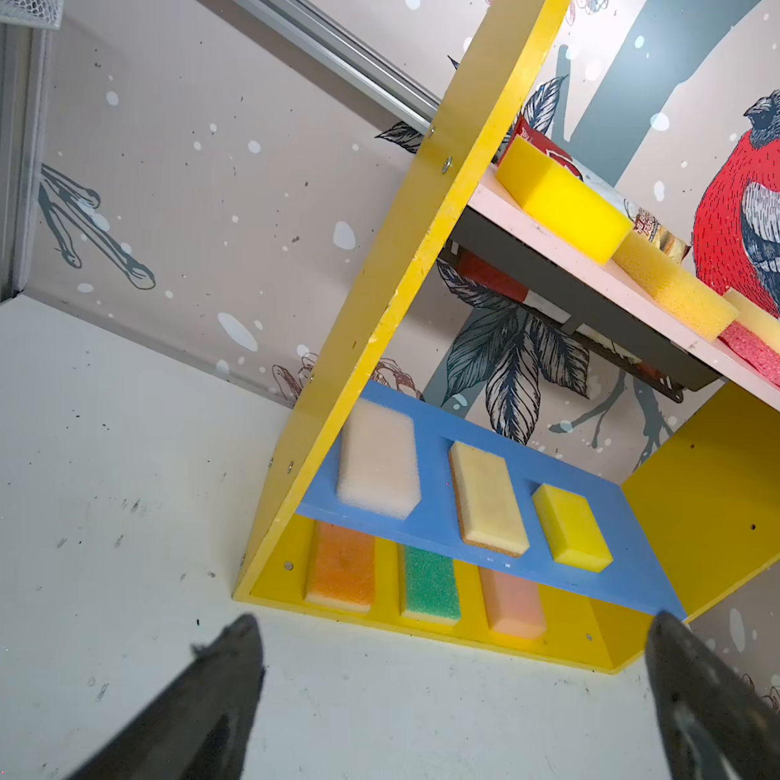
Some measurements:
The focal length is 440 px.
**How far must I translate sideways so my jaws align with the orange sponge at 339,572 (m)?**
Left: 0.113 m

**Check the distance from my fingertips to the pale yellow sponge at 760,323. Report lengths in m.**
0.398 m

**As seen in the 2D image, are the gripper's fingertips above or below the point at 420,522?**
Below

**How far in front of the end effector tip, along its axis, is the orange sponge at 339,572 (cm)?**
26.5 cm

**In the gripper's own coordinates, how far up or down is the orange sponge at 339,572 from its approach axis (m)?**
Down: 0.285 m

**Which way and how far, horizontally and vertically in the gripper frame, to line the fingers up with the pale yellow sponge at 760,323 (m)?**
Right: 0.269 m, down: 0.040 m

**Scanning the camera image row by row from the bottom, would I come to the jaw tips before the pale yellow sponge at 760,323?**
Yes

